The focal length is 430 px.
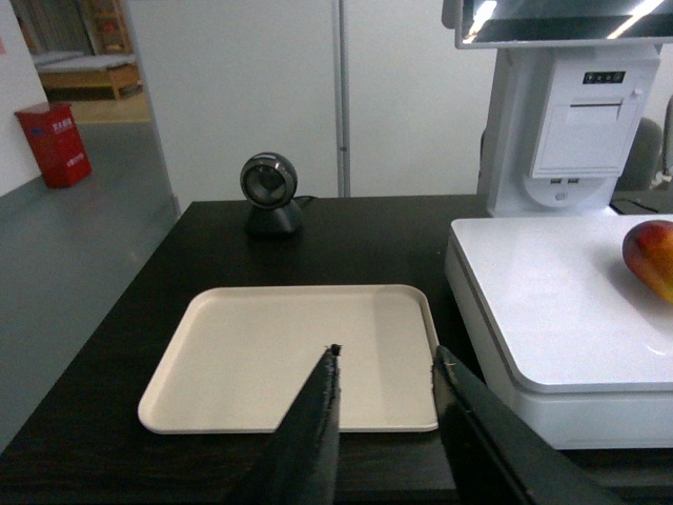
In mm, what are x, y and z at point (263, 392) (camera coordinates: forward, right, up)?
(432, -84, -134)

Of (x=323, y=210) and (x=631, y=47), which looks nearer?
(x=631, y=47)

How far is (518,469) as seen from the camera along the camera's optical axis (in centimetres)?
6.3

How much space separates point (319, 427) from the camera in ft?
0.238

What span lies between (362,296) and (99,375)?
0.319 m

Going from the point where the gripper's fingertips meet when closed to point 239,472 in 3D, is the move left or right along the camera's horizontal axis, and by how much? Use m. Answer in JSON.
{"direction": "left", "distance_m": 0.101}

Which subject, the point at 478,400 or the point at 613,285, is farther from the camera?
the point at 613,285

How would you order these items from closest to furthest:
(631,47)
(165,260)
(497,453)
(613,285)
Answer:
(497,453), (613,285), (631,47), (165,260)

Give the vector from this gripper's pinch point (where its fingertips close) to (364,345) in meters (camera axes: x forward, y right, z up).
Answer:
(0.384, 0.013, -0.073)

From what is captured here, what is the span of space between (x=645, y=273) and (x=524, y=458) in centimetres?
42.3

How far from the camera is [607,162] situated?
1.821ft

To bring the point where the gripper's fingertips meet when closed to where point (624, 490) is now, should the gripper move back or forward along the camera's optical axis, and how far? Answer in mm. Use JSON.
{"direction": "forward", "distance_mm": 237}

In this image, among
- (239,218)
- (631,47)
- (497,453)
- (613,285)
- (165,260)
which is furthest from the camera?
(239,218)

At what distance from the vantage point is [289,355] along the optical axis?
1.567 ft

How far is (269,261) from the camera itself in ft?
2.133

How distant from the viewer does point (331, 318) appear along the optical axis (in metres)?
0.528

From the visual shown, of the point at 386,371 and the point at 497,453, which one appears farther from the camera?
the point at 386,371

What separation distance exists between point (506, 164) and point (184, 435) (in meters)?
0.524

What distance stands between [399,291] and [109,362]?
356 mm

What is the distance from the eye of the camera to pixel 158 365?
0.471 meters

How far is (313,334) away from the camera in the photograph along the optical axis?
0.505m

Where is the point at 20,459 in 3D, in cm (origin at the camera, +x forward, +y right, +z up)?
(38.0, -29.3, -17.8)

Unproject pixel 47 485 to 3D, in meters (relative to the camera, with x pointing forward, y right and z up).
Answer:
(0.361, -0.255, -0.192)

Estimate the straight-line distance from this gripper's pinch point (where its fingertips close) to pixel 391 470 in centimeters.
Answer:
30.4

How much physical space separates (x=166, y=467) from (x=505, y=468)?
38.6 cm

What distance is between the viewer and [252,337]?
50.6cm
